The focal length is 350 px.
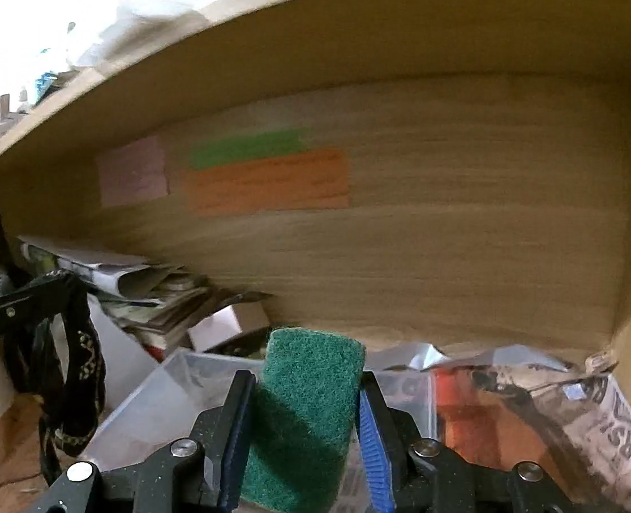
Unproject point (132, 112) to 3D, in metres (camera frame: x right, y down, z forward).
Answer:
(-0.166, -0.138, 0.274)

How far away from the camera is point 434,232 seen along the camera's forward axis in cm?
34.2

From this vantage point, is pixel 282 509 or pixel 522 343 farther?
pixel 522 343

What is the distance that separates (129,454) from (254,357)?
0.584ft

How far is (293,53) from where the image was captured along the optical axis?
0.672 ft

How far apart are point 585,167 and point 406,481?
349mm

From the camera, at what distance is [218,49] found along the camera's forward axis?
170 mm

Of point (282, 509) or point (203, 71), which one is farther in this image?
point (203, 71)

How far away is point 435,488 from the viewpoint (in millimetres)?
59

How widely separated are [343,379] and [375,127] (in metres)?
0.285

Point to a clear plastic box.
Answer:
(176, 409)

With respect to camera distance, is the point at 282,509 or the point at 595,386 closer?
the point at 282,509

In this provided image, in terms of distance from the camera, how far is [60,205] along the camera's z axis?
0.466 meters

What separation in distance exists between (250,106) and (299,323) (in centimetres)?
26.5

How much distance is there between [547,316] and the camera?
320 mm

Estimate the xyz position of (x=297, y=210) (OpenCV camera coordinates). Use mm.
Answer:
(-20, -51, 385)

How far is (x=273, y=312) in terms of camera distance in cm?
43.6

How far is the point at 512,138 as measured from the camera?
11.26 inches
